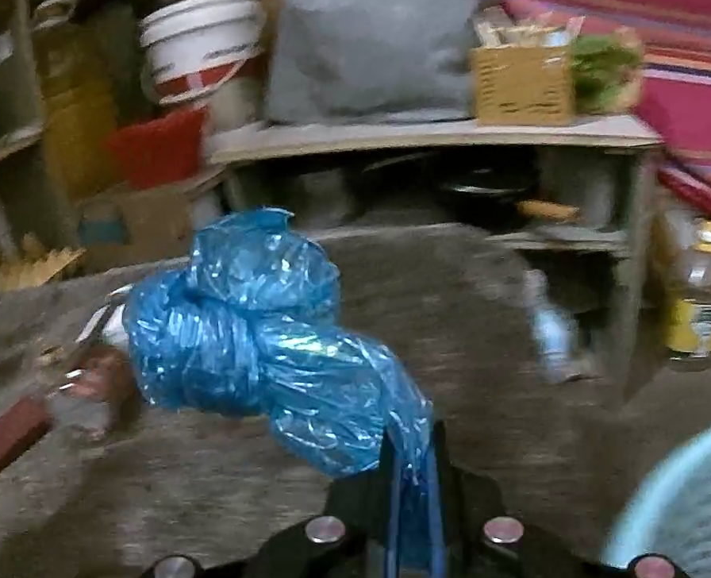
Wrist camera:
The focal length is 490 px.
distance camera the point at (618, 346)
Use centimeters.
Answer: Around 82.5 cm
how far past the point at (528, 406) is the point at (5, 333), depth-wise
Use centimeters.
Answer: Around 21.8 cm
Tell me the distance from the viewpoint to the point at (562, 472). Use centimeters.
Answer: Around 21.8 cm
